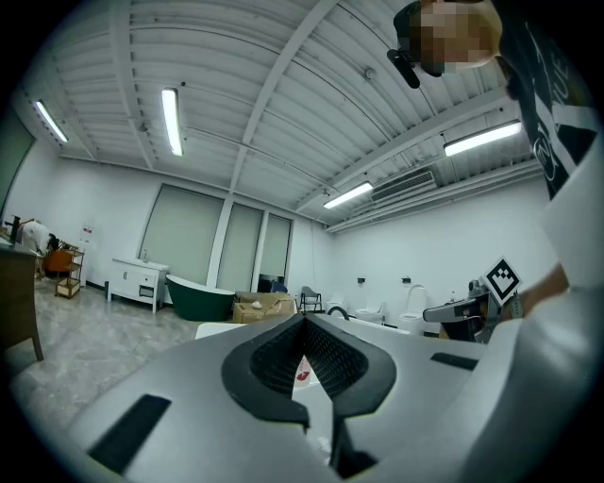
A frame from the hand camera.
Find the distance between the surface at x=261, y=227 and the camera. Give it in m. Just the number.
3.50
Give an estimate of the distance between the surface at x=314, y=116 and the surface at x=261, y=227. Give it in m. Just the number.
2.66
How much distance lies between the surface at x=223, y=181 and the surface at x=267, y=190, point to point (m)? Just the number.
1.06
depth check: the surface at x=223, y=181 vs the surface at x=314, y=116, which is farther
surface at x=223, y=181
camera to the surface at x=258, y=288 distance pls
Give it in m. Just the number.
3.29
Tell me the distance between the camera and the surface at x=433, y=238. Give it in m. Just the number.
2.25
